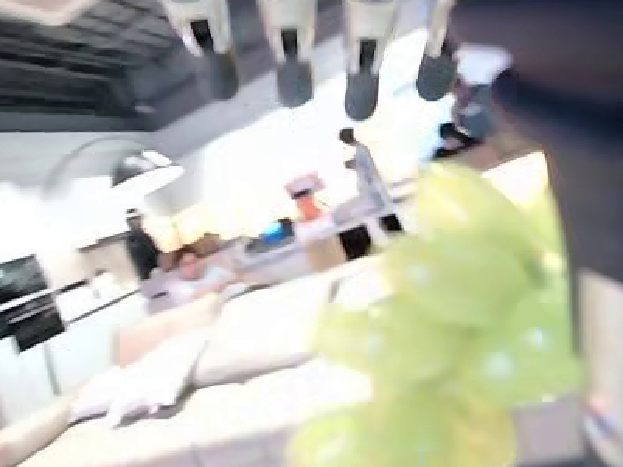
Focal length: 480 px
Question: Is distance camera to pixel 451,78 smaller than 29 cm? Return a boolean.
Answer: true

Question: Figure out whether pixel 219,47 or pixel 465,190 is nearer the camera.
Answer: pixel 465,190

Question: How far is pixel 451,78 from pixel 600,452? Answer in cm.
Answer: 11

